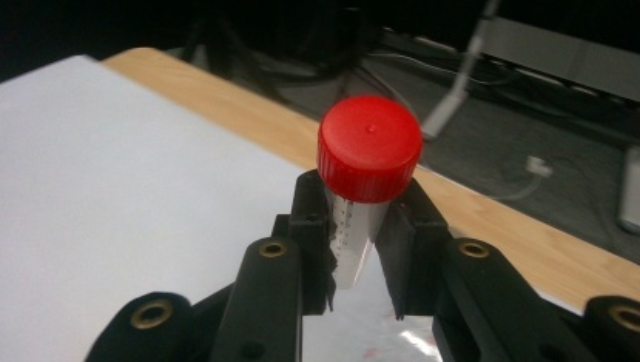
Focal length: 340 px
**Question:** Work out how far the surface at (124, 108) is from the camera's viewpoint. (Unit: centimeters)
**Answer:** roughly 40.2 cm

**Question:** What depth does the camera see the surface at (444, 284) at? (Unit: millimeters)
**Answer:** roughly 72 mm

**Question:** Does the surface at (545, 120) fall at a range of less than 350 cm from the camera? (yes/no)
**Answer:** yes

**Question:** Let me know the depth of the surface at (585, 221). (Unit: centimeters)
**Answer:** roughly 114.6 cm

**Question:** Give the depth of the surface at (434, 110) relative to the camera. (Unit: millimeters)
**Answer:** roughly 1551 mm

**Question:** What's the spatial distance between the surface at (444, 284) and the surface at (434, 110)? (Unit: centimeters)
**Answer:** roughly 160.1 cm

